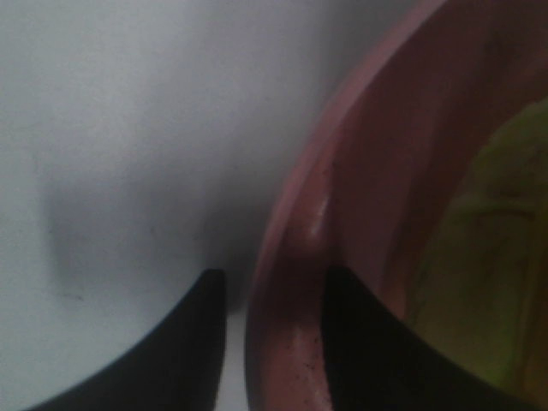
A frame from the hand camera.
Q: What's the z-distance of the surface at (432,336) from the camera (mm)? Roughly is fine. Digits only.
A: 109
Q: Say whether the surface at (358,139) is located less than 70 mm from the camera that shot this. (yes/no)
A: No
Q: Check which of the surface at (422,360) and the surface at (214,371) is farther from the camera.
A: surface at (214,371)
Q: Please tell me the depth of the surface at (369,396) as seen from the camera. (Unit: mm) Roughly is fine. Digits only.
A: 89
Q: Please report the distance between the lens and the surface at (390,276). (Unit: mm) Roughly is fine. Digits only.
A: 113
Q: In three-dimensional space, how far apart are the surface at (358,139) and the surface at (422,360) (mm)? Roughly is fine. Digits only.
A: 51
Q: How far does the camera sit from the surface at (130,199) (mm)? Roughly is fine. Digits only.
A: 121
